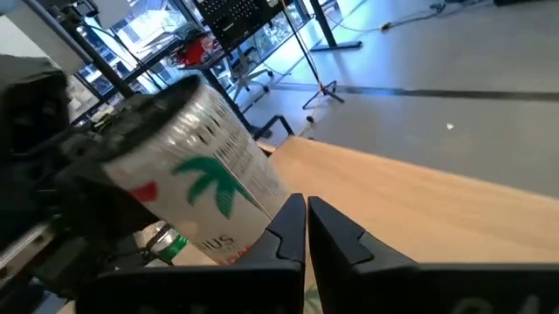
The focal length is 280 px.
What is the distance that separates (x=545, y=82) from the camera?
145.4 cm

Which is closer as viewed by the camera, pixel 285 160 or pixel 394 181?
pixel 394 181

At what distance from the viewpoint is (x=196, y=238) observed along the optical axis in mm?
133

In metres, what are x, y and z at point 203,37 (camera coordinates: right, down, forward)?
(-0.665, -0.963, 2.282)

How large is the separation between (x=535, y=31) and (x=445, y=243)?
2331 mm

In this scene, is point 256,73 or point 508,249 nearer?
point 508,249

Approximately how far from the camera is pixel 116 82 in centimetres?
119.0

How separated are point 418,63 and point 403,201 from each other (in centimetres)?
227.9

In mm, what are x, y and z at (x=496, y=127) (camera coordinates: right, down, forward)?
(1060, -145, 1407)

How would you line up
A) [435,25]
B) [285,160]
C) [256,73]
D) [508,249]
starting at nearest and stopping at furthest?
[508,249] < [285,160] < [435,25] < [256,73]

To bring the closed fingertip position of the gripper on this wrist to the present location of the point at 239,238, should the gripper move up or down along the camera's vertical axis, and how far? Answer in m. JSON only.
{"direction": "down", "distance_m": 0.021}

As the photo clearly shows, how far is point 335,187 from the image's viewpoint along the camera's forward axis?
0.252 meters

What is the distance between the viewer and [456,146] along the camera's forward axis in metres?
1.443

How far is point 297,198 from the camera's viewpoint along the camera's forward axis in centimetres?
9.9

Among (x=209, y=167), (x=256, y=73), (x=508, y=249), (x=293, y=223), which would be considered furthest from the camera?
(x=256, y=73)

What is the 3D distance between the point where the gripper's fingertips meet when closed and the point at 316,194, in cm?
15.1

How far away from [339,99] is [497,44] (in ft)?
3.634

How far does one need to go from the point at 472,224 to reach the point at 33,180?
26.1 centimetres

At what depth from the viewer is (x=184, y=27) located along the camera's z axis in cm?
273.2

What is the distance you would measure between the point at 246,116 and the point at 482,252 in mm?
2875

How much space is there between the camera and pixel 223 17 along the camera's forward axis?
6.537 ft

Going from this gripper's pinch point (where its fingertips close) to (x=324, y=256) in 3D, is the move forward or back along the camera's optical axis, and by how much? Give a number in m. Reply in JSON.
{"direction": "back", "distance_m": 0.032}

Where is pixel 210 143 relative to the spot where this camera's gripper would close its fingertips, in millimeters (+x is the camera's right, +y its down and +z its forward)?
(-42, -24, 10)

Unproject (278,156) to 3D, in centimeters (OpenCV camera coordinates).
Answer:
(-0.8, 0.0, 33.3)

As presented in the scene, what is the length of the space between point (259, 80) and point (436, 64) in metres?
1.975

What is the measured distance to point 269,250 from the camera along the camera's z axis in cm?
6.3

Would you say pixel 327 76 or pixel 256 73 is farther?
pixel 256 73
